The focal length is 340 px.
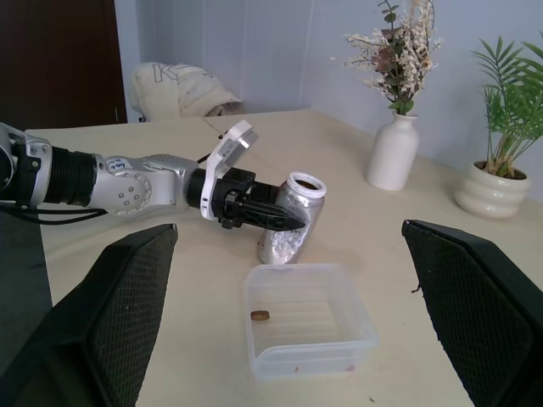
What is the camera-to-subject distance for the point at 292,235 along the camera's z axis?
1.235ft

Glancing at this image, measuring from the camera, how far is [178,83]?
4.448 ft

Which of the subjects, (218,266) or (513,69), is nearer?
(218,266)

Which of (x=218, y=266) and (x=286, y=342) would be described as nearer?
(x=286, y=342)

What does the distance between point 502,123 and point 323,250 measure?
37.7cm

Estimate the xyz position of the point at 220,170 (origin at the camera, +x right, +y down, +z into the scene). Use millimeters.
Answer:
(-53, -35, 370)

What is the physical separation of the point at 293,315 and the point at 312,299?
0.033m

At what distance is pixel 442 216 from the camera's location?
549 millimetres

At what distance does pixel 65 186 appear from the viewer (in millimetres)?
319

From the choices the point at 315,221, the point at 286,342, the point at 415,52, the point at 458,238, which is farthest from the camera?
the point at 415,52

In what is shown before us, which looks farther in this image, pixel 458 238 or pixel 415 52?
pixel 415 52

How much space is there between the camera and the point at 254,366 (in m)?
0.274

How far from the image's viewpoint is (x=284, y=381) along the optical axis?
0.274 m

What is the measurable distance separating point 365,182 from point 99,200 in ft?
1.508

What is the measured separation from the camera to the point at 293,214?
365 mm

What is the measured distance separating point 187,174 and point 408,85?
0.368m

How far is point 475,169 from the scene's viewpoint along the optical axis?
56.2 cm

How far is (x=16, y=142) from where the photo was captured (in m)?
0.289

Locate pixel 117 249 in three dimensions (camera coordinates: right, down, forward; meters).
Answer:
(-0.034, 0.011, 0.074)

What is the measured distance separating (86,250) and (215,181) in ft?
0.562

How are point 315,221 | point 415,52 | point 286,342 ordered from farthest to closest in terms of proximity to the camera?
point 415,52
point 315,221
point 286,342

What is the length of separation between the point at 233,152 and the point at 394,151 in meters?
0.349

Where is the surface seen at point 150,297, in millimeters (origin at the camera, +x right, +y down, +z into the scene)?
(-28, 23, 80)
